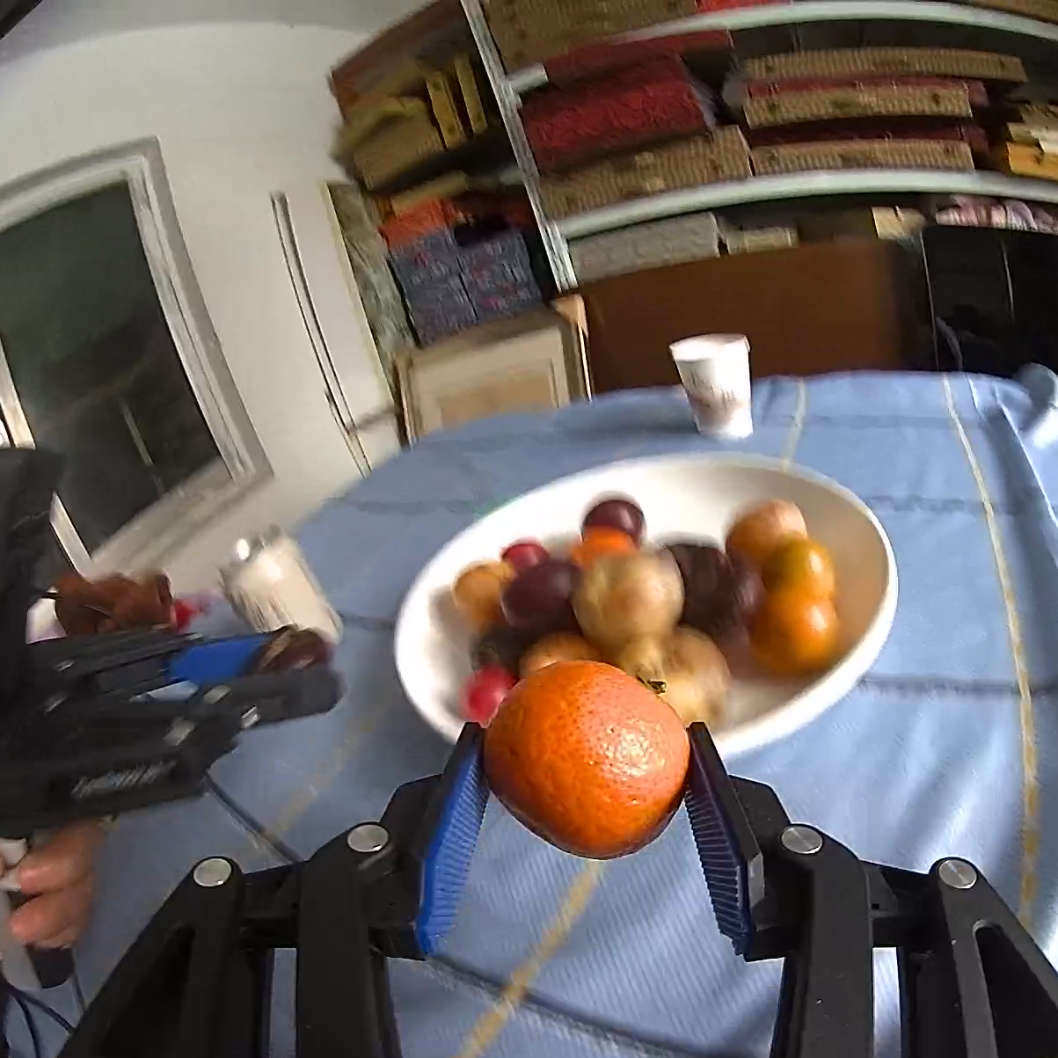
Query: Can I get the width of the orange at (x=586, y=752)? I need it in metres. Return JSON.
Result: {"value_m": 0.04}
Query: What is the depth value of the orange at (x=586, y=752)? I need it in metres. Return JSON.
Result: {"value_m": 0.10}
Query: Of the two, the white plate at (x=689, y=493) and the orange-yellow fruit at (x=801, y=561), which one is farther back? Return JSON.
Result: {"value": "white plate"}
